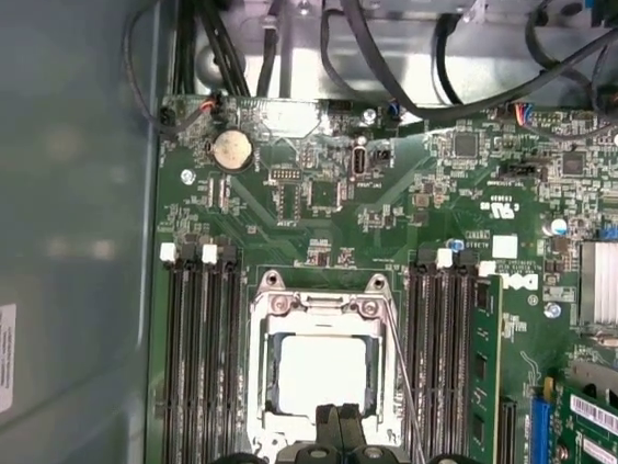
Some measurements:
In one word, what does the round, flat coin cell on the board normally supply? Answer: Power
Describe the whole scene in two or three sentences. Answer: The camera looks down into an open metal computer case holding a green circuit board. Dark slots stand on both sides of a metal-framed socket with a bright square chip, and black cables run along the top. Dark gripper fingers reach in from the bottom edge.
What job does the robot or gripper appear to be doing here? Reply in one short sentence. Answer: It seems to be working on the inside of a computer, near the processor socket.
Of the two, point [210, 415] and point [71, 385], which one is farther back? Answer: Point [210, 415]
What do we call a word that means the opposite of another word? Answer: A word with the opposite meaning is called an antonym.
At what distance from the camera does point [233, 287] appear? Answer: 22.5 centimeters
